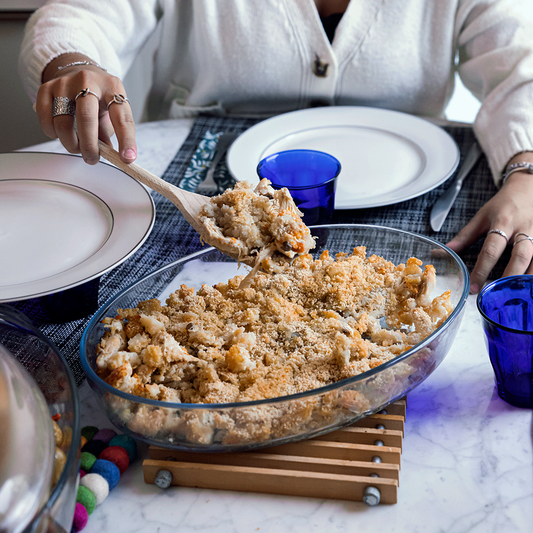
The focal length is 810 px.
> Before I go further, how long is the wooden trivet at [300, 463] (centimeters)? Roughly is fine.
~20 cm
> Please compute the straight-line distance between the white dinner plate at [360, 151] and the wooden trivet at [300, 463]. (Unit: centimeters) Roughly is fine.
~50 cm
